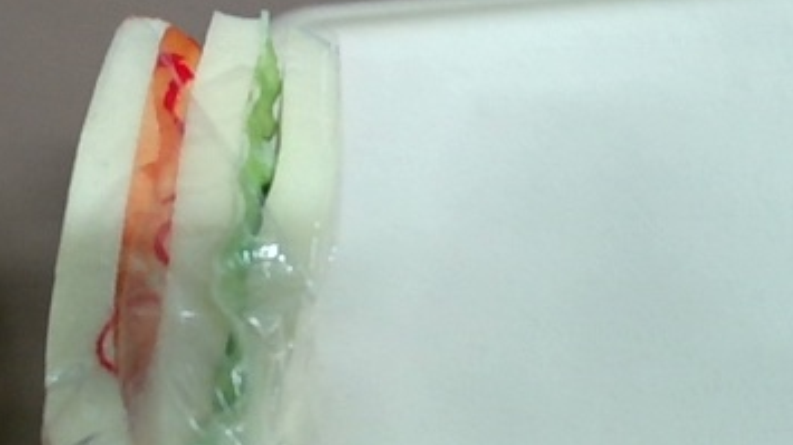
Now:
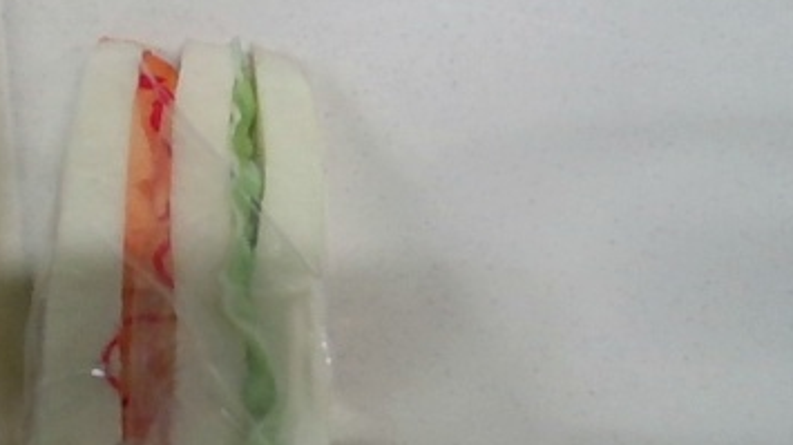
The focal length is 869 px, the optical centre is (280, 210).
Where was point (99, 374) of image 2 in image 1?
moved
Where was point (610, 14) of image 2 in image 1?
[630, 144]
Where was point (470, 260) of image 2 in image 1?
[549, 289]
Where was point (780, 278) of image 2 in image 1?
[735, 294]
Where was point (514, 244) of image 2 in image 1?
[576, 279]
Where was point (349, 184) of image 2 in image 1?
[477, 247]
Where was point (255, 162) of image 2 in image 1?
moved
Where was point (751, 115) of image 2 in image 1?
[715, 200]
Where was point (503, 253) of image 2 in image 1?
[569, 285]
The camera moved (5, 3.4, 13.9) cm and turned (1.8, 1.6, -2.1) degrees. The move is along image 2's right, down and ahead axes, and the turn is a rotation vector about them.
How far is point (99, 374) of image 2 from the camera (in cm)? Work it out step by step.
Match in image 1: it moved, so can't triangulate
Estimated depth ≈ 15.7 cm
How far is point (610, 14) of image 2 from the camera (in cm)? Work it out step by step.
Match in image 1: (630, 144)
Lens distortion: small
Without the rotation = (630, 144) rotated by (-1.8, -1.6, 2.1) degrees = (603, 184)
Disparity in y = 184 − 14 = 170 px
Pixels from centre = 184 − 210 = -26 px
Depth = (focal length × move down − pixels from centre × move ahead) ÷ disparity = (869 × 3.4 − (-26) × 13.9) ÷ 170 = (2954.6 − (-361.4)) ÷ 170 = 3316 ÷ 170 = 19.5 cm
